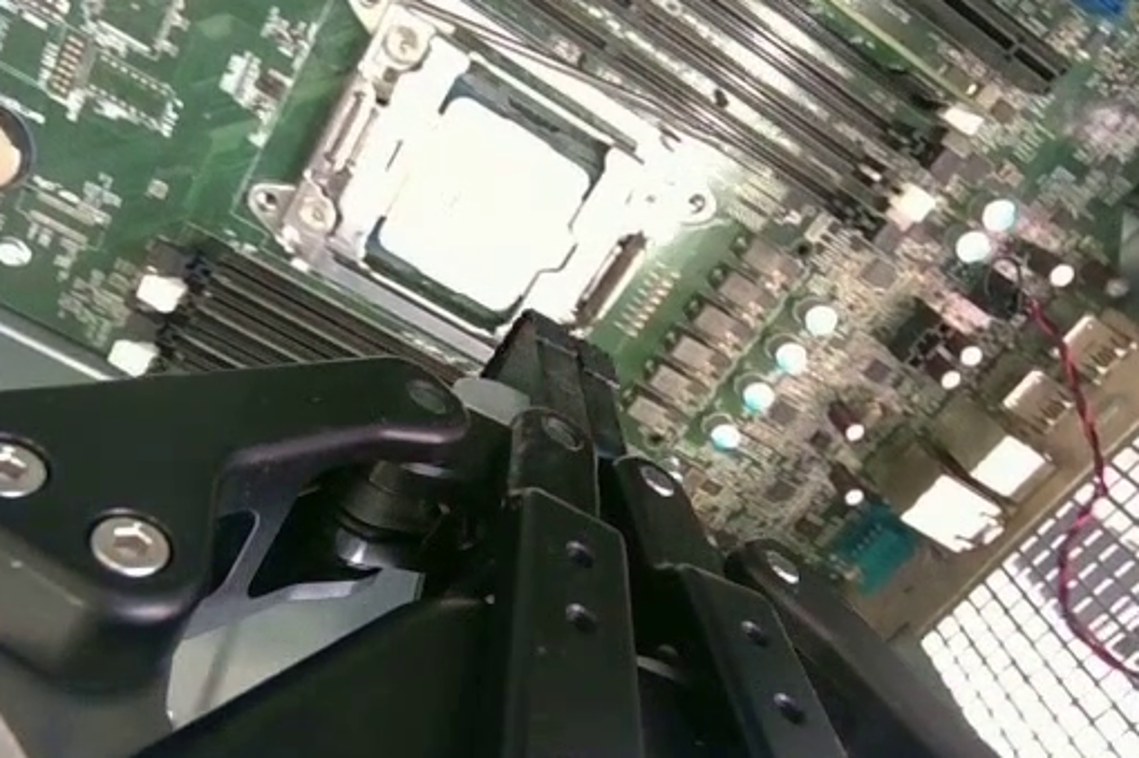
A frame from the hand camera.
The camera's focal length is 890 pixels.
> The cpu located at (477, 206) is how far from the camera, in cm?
The camera is 22.1 centimeters from the cpu located at (477, 206).
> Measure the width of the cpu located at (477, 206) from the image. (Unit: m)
Approximately 0.046 meters.
